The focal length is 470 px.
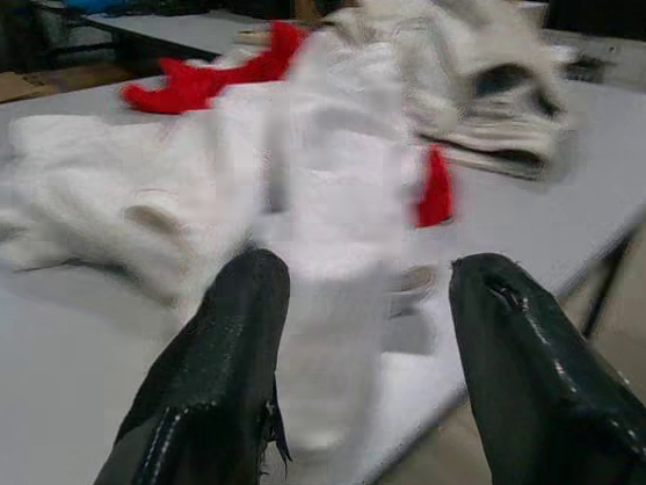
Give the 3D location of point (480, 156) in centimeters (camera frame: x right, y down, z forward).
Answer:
(15.6, -8.5, 46.1)

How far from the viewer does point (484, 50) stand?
1.601 ft

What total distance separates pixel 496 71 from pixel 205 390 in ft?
1.705

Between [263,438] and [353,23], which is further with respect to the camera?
[353,23]

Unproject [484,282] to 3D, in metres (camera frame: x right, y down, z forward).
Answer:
(0.029, 0.007, 0.084)

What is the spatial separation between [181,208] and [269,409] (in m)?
0.214

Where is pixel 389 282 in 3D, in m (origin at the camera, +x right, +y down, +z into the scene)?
(0.033, 0.021, 0.238)

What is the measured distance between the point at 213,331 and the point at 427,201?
0.315 m

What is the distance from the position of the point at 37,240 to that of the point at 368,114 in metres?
0.246

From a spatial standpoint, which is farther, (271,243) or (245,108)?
(245,108)

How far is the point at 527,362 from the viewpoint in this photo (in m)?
0.066

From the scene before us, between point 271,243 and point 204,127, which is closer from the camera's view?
point 271,243

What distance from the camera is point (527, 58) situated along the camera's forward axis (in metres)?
0.479

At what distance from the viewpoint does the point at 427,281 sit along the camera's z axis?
0.261 metres

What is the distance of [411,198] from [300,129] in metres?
0.090

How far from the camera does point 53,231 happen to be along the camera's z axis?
293 mm

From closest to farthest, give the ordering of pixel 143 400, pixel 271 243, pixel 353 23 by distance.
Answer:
pixel 143 400 → pixel 271 243 → pixel 353 23

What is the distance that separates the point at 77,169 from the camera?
330 mm

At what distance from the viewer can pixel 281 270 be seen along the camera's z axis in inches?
3.76

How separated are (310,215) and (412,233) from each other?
12.9 centimetres

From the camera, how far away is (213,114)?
34.7cm

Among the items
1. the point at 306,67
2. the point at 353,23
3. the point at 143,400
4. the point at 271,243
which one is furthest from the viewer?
the point at 353,23

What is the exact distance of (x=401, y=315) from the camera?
276mm
